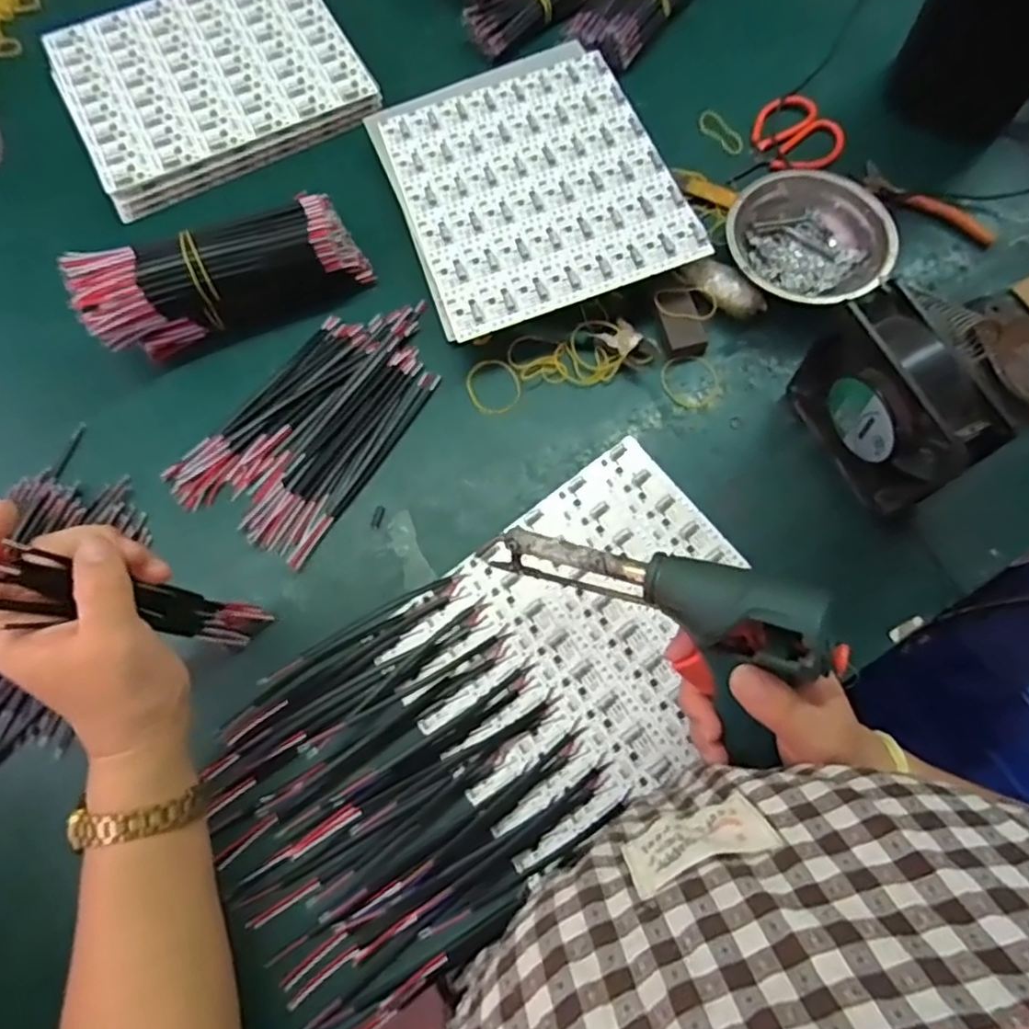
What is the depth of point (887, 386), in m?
0.415
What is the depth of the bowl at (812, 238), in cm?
53.6
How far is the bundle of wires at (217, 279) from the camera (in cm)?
49.5
